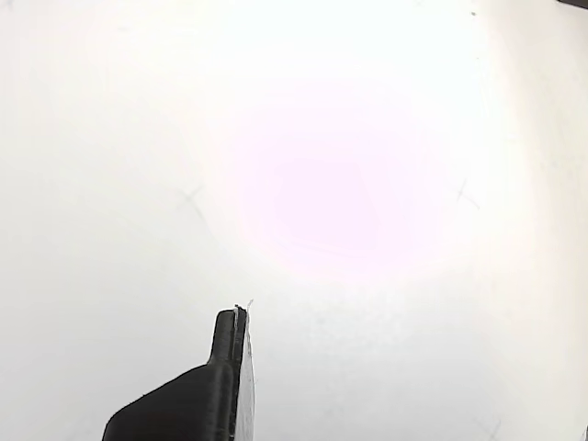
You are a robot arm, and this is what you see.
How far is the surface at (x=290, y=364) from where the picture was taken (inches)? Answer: 8.6 in
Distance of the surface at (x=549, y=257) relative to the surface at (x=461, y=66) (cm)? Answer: 9.8 cm
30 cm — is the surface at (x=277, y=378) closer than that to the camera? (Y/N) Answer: Y
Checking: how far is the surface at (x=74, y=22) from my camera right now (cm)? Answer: 26.5 cm
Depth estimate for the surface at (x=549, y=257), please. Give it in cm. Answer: 24.7 cm
